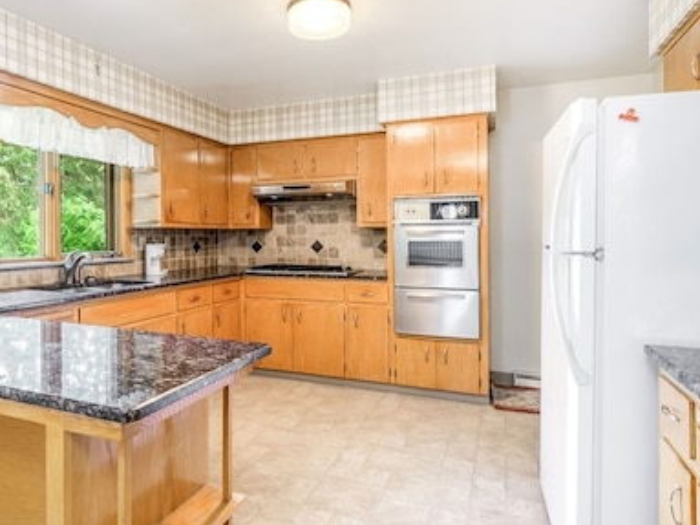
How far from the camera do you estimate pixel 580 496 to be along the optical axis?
5.95 ft

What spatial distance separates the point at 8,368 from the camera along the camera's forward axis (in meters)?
1.13

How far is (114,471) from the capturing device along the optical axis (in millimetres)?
1200

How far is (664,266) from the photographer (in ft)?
5.63

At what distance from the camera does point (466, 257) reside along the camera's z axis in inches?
160

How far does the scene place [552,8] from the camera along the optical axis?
2.98 meters

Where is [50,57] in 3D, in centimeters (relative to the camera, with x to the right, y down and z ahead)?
(-174, -119, 273)

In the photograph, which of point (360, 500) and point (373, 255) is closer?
point (360, 500)

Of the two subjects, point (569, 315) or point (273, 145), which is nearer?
point (569, 315)

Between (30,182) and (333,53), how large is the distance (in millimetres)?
2162

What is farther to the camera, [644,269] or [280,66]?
[280,66]

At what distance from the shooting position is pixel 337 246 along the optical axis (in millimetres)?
4958

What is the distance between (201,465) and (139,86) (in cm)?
295

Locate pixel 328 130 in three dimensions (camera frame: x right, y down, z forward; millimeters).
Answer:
(-232, -1156, 4576)

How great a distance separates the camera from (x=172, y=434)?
1.40 meters

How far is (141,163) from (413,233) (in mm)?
2161

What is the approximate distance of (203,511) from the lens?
4.63 ft

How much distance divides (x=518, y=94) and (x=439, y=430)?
280 centimetres

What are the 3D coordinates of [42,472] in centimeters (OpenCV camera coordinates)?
(-85, 58, 127)

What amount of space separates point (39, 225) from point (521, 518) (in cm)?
321

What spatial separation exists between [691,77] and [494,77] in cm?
170

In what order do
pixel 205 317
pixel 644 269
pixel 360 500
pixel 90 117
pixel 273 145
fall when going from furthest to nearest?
pixel 273 145
pixel 205 317
pixel 90 117
pixel 360 500
pixel 644 269

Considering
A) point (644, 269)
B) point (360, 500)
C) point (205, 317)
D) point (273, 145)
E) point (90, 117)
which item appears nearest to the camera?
point (644, 269)
